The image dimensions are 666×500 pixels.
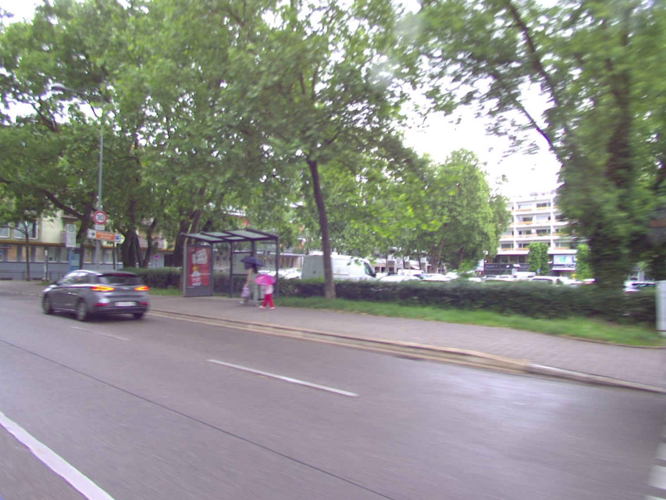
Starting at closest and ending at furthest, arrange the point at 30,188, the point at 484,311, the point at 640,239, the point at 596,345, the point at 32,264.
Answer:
the point at 596,345
the point at 640,239
the point at 484,311
the point at 30,188
the point at 32,264

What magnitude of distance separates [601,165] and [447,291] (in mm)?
5713

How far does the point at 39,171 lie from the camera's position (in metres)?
27.8

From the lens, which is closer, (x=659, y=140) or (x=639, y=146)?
(x=639, y=146)

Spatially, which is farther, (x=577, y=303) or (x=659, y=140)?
(x=659, y=140)

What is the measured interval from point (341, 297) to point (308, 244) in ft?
178

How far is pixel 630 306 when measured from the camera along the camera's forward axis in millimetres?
11968

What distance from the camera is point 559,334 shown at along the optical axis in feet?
32.8

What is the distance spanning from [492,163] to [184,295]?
49.7 feet

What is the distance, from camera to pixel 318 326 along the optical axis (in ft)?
36.2

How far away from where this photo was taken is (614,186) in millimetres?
11542

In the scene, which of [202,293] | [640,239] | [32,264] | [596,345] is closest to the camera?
[596,345]

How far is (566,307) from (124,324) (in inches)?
490

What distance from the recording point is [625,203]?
1200 centimetres

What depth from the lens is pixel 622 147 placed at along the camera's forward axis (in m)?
12.0

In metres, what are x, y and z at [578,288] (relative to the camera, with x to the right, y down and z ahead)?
(6.96, 1.07, 12.88)

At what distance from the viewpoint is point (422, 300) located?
52.1 ft

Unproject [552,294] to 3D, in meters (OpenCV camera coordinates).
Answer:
(6.38, 1.25, 13.15)

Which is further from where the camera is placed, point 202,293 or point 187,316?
point 202,293

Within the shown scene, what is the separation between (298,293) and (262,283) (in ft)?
19.3

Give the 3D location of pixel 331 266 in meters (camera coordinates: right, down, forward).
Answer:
(-0.07, 0.63, 16.98)

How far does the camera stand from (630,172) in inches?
474

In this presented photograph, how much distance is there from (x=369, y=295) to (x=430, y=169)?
16.8 feet
